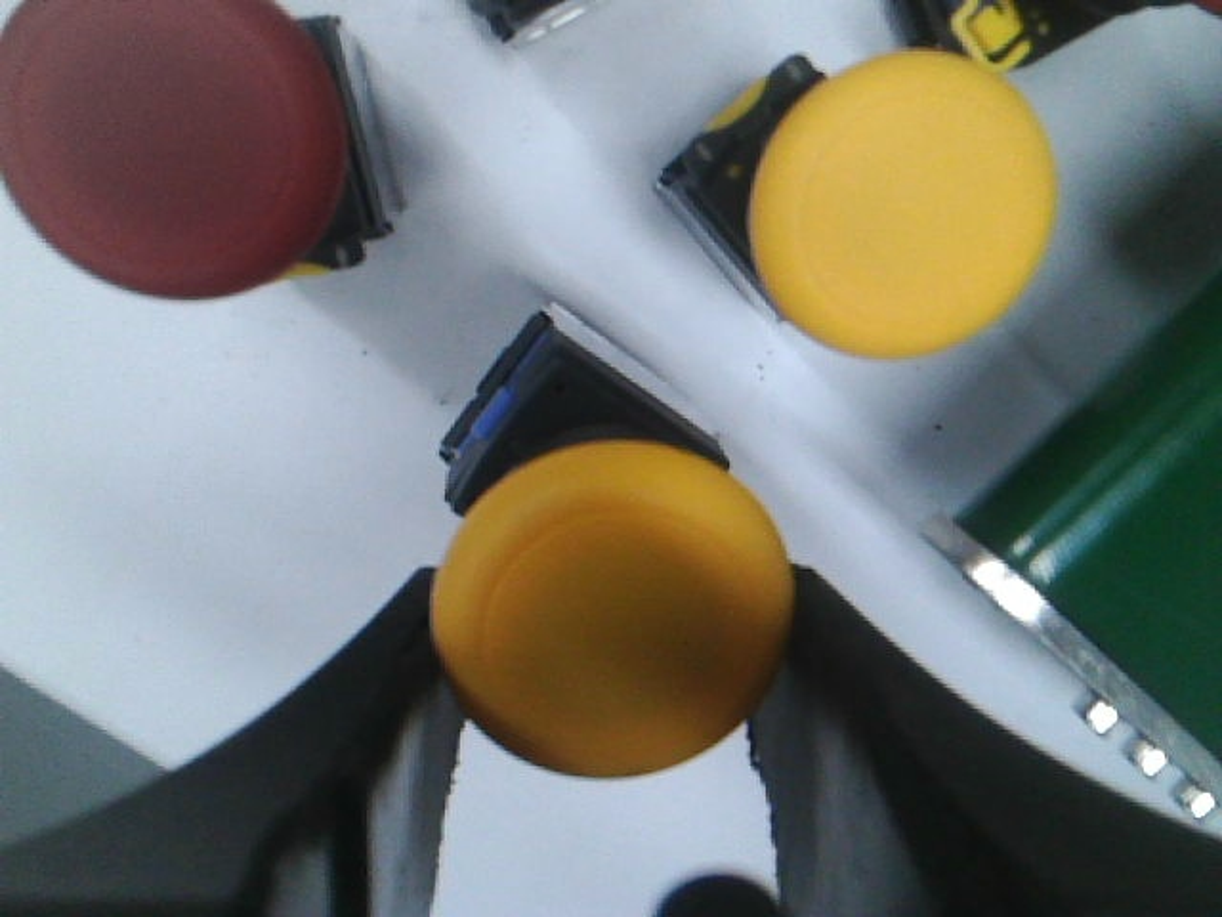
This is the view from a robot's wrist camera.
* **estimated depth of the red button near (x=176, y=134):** 10 centimeters
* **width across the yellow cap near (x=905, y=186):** 4 centimeters
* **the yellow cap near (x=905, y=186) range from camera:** 12 centimeters
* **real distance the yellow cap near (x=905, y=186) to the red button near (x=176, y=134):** 9 centimeters
